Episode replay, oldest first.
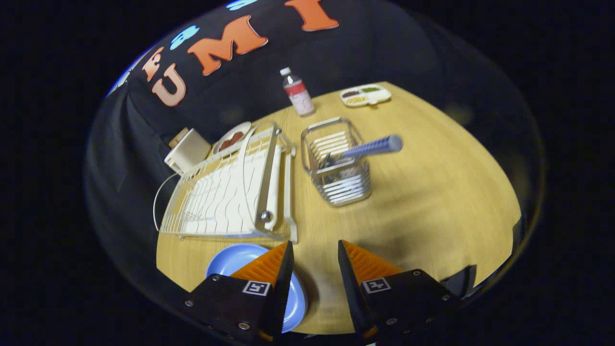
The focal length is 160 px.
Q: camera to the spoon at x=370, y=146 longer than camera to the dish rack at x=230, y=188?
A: No.
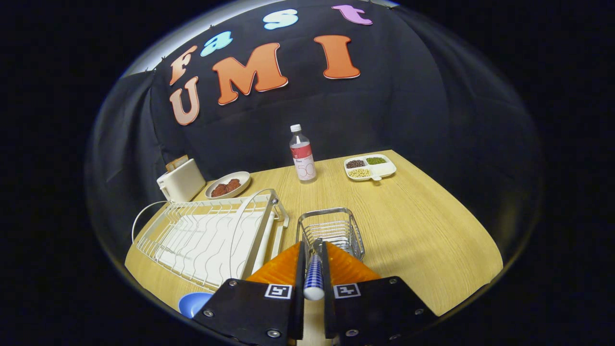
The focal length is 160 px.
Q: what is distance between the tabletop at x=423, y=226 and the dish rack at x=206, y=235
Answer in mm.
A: 485 millimetres.
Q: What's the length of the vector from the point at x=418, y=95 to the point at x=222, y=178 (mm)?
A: 958 millimetres.
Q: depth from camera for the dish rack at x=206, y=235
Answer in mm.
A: 310 millimetres.
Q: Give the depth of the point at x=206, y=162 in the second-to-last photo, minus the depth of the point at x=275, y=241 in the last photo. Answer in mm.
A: 114 millimetres.
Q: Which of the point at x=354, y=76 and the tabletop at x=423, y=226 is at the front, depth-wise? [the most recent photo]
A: The tabletop at x=423, y=226.
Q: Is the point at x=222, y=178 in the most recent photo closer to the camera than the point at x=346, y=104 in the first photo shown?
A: No.
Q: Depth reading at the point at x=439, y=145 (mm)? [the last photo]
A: 583 millimetres.
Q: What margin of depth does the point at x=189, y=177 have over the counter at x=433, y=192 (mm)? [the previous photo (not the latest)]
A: 268 millimetres.
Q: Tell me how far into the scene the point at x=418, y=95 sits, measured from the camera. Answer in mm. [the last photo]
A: 479 millimetres.
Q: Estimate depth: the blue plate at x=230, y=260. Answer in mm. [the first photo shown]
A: 219 millimetres.
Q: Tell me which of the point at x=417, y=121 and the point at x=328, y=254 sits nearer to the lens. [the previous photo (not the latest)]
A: The point at x=328, y=254.
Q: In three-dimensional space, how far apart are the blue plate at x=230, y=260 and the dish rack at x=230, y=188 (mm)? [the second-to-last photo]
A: 214 millimetres.
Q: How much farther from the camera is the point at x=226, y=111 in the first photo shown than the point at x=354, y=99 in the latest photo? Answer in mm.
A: 128 millimetres.
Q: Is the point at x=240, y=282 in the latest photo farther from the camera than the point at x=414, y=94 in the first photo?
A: No.
